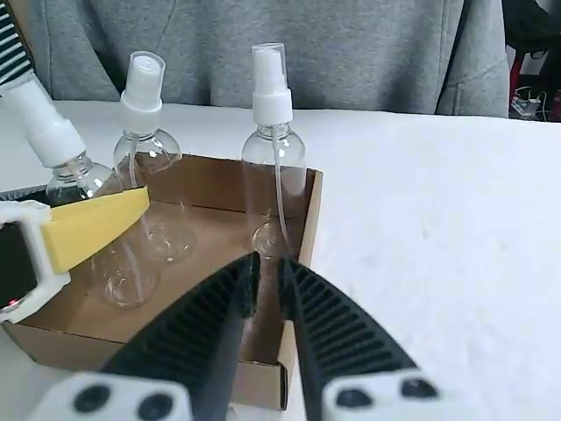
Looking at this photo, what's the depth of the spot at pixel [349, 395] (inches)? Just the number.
3.0
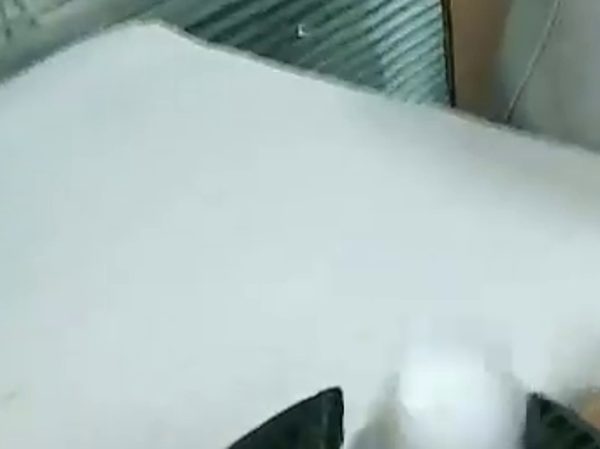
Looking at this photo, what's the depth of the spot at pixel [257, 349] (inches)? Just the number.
16.4
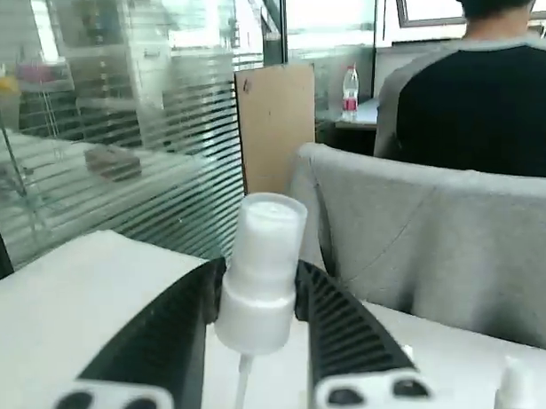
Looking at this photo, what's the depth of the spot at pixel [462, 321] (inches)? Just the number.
18.4
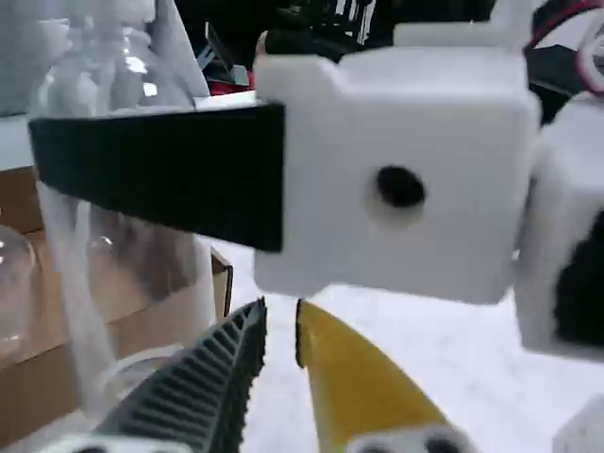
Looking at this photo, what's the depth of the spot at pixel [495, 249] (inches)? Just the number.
2.5
